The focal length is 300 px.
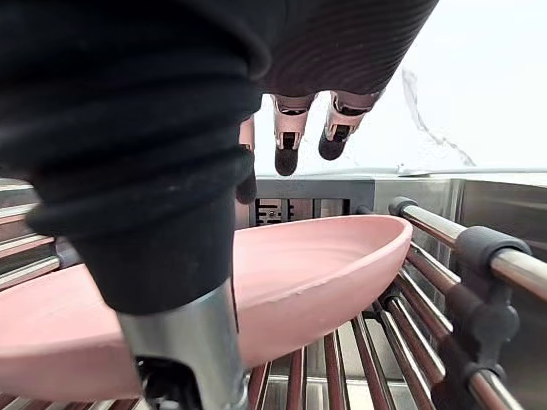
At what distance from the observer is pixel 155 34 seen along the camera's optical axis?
41mm

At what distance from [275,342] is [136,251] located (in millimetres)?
44

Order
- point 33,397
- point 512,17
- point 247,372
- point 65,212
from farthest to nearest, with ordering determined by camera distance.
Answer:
point 512,17, point 247,372, point 33,397, point 65,212

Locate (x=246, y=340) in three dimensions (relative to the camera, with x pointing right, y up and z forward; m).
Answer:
(-0.006, -0.031, 0.068)

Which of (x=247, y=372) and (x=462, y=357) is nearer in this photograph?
(x=462, y=357)

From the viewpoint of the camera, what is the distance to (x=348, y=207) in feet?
0.896

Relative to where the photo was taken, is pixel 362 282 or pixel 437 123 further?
pixel 437 123

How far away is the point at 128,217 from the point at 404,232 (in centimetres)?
10.4

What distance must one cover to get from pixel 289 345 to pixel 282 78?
6.7 cm

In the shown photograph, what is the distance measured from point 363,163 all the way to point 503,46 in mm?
223

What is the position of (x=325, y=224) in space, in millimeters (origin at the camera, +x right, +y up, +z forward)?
(36, -14, 216)

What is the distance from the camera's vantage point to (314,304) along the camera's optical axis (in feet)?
0.244

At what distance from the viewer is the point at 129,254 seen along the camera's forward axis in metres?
0.045

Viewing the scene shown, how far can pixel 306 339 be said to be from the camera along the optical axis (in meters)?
0.080

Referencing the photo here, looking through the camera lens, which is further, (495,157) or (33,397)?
(495,157)

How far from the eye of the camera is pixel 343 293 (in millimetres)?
79

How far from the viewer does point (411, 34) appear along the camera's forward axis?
6.7cm

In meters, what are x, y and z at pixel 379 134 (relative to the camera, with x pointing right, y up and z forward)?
(0.147, 0.098, 0.441)

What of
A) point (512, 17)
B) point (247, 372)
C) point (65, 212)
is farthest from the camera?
point (512, 17)

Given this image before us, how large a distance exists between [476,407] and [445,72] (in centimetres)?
44.4

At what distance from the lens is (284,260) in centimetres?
21.4

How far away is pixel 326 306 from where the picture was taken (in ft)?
0.252

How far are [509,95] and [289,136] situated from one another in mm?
404
